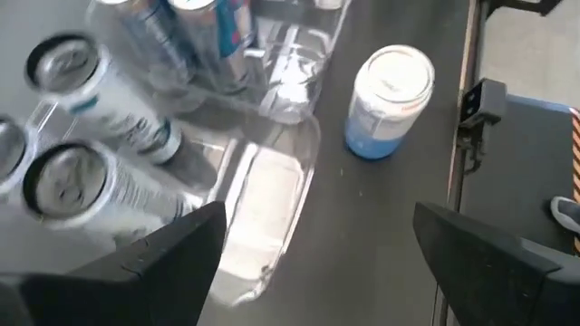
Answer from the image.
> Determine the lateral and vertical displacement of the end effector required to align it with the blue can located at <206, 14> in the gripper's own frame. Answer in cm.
left: 8.9, then up: 9.4
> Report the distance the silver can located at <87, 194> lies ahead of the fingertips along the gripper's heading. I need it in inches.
2.8
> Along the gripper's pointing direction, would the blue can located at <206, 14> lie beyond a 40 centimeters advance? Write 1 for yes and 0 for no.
0
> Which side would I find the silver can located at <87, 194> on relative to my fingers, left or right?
left
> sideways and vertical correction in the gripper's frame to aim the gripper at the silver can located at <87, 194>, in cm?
left: 14.1, then down: 2.5
